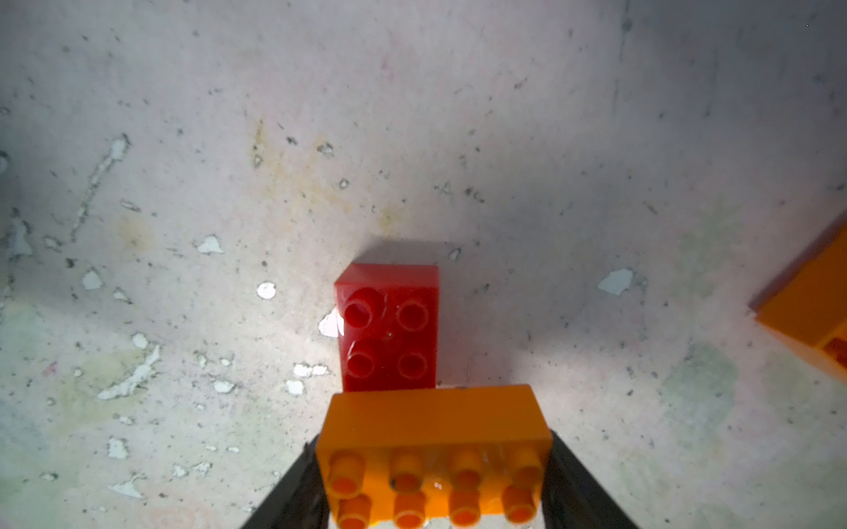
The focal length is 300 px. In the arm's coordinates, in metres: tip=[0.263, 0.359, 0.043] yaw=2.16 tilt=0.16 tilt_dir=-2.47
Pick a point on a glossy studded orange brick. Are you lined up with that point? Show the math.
Glossy studded orange brick: at (436, 423)
Where the gripper would land: (429, 441)
Error right in the picture ≈ 0.002 m
Error up in the picture ≈ 0.014 m
Picture right, in the arm's axes = (cos(yaw), sin(yaw)) = (cos(2.16), sin(2.16)) = (-0.556, 0.831)
Picture up, in the arm's axes = (-sin(yaw), cos(yaw)) = (-0.831, -0.556)
Move = error right × picture right + error up × picture up = 0.002 × (-0.556, 0.831) + 0.014 × (-0.831, -0.556) = (-0.013, -0.006) m
New position = tip + move = (0.263, 0.359) + (-0.013, -0.006) = (0.250, 0.353) m
Length of the move = √((-0.013)² + (-0.006)²) = 0.014 m
Lined up (within 0.02 m)? 0.014 < 0.02, so yes
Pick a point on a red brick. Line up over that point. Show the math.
Red brick: at (389, 329)
Where the gripper would land: (429, 441)
Error right in the picture ≈ -0.012 m
Error up in the picture ≈ 0.034 m
Picture right, in the arm's axes = (cos(yaw), sin(yaw)) = (cos(2.16), sin(2.16)) = (-0.556, 0.831)
Picture up, in the arm's axes = (-sin(yaw), cos(yaw)) = (-0.831, -0.556)
Move = error right × picture right + error up × picture up = -0.012 × (-0.556, 0.831) + 0.034 × (-0.831, -0.556) = (-0.022, -0.029) m
New position = tip + move = (0.263, 0.359) + (-0.022, -0.029) = (0.241, 0.330) m
Length of the move = √((-0.022)² + (-0.029)²) = 0.036 m
Lined up before moving (within 0.02 m)? 0.036 ≥ 0.02, so no
